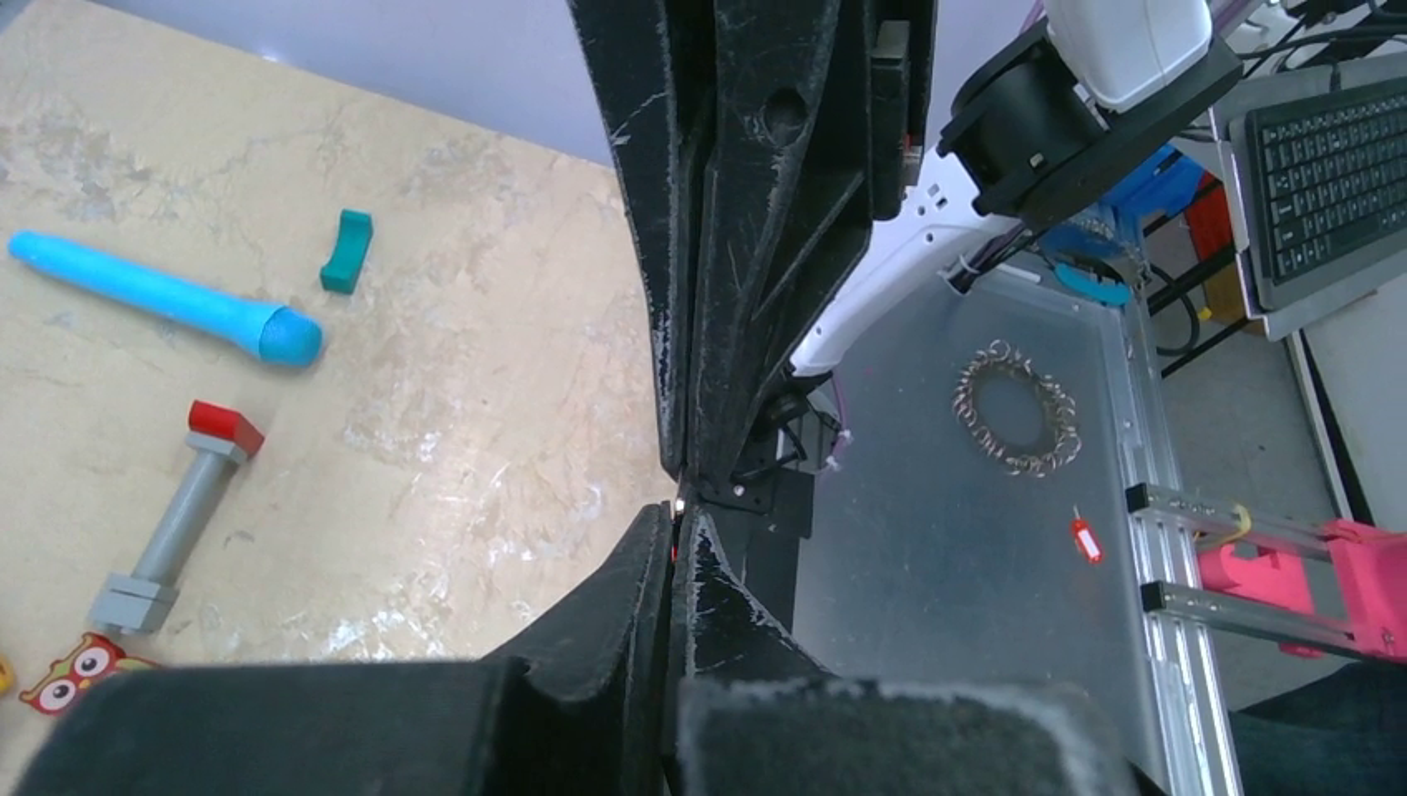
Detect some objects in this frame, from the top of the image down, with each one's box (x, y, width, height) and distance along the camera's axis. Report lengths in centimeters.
black keyboard: [1246, 78, 161, 230], 56.1 cm
teal curved block: [320, 209, 53, 86], 63.3 cm
blue plastic microphone: [8, 231, 314, 137], 56.7 cm
coiled metal ring: [952, 340, 130, 138], 81.4 cm
gray toy hammer: [90, 401, 174, 232], 51.9 cm
red key tag: [1070, 507, 32, 57], 76.9 cm
pink plastic part: [1198, 544, 124, 114], 82.8 cm

